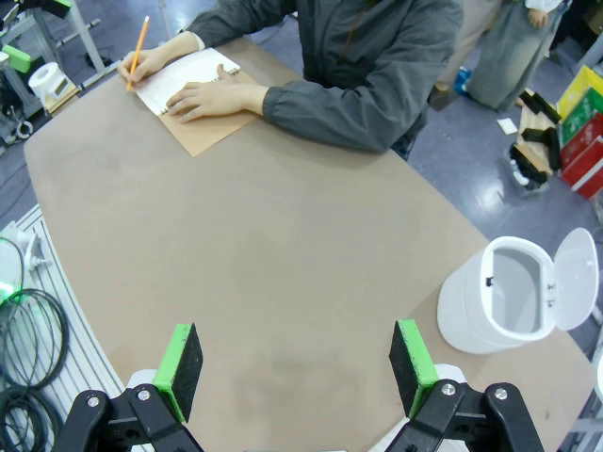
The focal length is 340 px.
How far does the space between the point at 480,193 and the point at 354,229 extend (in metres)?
1.431

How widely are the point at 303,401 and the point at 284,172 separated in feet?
1.191

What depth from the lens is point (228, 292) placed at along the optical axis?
0.487m

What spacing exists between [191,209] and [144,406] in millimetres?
485

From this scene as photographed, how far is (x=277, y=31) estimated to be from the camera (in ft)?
6.991

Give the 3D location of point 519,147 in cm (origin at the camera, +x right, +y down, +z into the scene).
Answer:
(122.3, -48.1, 160.6)

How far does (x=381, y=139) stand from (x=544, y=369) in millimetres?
486

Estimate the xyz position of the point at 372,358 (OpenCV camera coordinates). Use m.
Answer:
(0.100, 0.175, 0.452)

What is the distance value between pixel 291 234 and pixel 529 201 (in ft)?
5.690

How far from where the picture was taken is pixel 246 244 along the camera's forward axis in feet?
1.703

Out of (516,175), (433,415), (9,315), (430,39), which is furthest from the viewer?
(516,175)

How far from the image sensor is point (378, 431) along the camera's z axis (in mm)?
408

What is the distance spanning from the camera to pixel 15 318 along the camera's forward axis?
0.573 metres

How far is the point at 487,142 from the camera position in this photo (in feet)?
5.897

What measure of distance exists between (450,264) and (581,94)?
234.4 centimetres

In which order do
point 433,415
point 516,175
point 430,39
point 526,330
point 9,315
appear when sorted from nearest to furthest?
1. point 433,415
2. point 526,330
3. point 430,39
4. point 9,315
5. point 516,175

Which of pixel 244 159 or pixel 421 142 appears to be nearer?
pixel 244 159

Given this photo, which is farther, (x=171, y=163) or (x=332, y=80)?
(x=332, y=80)

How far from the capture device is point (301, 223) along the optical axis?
53.5 cm

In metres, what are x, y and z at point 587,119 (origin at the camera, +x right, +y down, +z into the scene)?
(1.858, -0.741, 1.565)

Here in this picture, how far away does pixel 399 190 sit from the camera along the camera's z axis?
56.7 cm

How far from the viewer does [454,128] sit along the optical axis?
1828 mm

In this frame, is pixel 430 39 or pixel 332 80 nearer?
pixel 430 39
